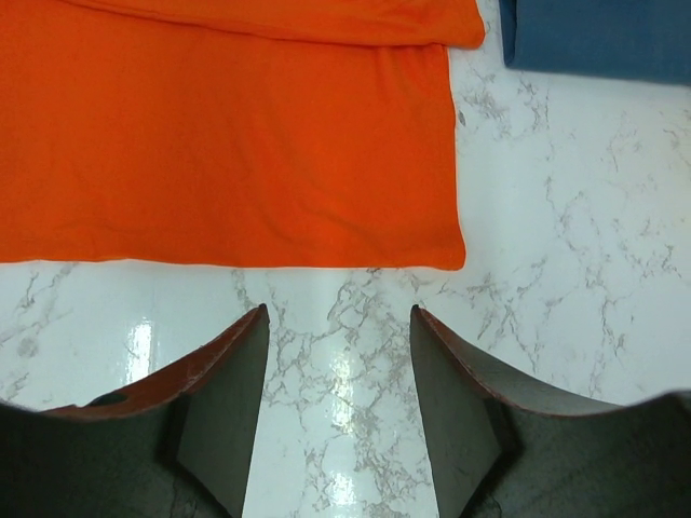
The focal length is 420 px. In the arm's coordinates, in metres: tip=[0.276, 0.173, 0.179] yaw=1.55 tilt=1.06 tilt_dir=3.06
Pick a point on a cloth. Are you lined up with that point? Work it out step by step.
Cloth: pixel (200, 132)
Spot straight below the gripper: (313, 331)
Gap right in the picture: about -0.088 m
Gap up in the picture: about 0.148 m
Picture right, in the arm's axes = (cos(yaw), sin(yaw)) = (cos(1.55), sin(1.55)) = (0.021, 1.000)
Picture up, in the arm's axes = (-sin(yaw), cos(yaw)) = (-1.000, 0.021)
Move = gap right * picture right + gap up * picture up = -0.088 * (0.021, 1.000) + 0.148 * (-1.000, 0.021) = (-0.150, -0.085) m
Target = tip + move = (0.276, 0.173) + (-0.150, -0.085) = (0.126, 0.088) m
Length of the move = sqrt((-0.150)^2 + (-0.085)^2) = 0.172 m
Lined up (within 0.02 m)? 0.172 >= 0.02, so no
